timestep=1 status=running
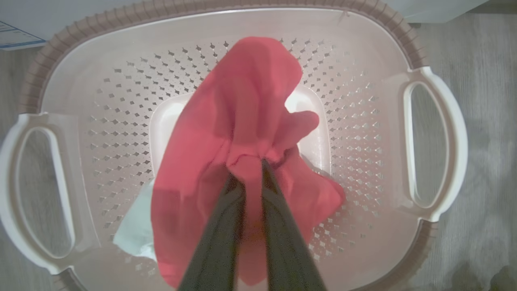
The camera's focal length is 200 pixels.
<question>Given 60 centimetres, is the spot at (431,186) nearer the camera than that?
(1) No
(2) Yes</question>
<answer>2</answer>
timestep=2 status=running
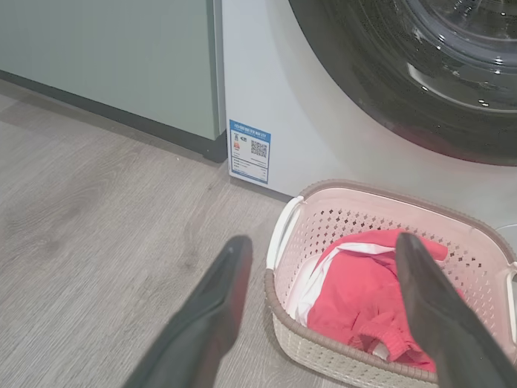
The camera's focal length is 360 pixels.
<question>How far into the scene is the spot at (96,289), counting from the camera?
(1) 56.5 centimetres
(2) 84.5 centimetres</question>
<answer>1</answer>
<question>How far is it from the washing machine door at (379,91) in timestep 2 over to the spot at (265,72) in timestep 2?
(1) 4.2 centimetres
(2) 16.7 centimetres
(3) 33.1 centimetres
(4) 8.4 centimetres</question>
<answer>2</answer>
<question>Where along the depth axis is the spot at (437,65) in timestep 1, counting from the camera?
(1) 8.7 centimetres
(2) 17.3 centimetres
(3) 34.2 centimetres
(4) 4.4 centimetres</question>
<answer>3</answer>
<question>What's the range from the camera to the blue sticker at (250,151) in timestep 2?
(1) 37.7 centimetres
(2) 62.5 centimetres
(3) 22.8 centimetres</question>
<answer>2</answer>
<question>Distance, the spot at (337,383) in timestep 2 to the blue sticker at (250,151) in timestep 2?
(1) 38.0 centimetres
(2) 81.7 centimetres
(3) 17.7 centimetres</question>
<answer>1</answer>
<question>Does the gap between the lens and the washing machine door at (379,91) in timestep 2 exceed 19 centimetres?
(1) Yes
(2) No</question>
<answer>1</answer>
